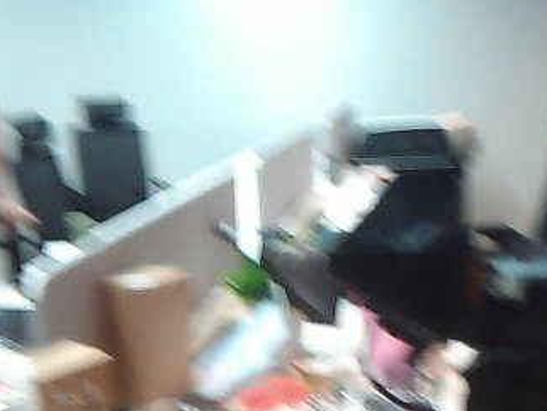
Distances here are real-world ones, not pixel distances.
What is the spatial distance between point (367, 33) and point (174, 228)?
3.537 meters

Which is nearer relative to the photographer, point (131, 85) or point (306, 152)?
point (306, 152)

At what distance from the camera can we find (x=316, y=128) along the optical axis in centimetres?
363.7

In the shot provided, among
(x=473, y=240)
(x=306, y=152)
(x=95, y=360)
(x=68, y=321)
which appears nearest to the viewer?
(x=473, y=240)

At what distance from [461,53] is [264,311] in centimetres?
374.3

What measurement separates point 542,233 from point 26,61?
12.009 feet

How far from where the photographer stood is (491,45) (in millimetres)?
4938

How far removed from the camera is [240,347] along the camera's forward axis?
1.574 metres

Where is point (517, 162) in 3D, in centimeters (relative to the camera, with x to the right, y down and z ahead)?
(159.8, -28.4, 501.8)

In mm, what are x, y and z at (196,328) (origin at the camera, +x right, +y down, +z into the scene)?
(-195, 310, 1933)

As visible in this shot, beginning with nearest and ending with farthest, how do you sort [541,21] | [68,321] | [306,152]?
[68,321], [306,152], [541,21]

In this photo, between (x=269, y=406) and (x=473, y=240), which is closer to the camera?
(x=473, y=240)

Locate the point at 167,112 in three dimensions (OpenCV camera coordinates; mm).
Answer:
(-716, -623, 5316)

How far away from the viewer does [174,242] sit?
1.813 meters

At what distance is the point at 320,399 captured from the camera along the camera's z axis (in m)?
1.398

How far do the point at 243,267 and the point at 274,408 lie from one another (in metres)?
0.456

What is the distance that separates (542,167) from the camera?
16.364 ft

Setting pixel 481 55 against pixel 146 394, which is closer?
pixel 146 394

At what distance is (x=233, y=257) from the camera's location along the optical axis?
2.253 m

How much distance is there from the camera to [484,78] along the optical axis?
4979mm

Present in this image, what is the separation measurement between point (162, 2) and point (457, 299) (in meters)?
5.045

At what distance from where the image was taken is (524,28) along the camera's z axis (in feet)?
16.039

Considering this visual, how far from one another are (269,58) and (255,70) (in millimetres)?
119
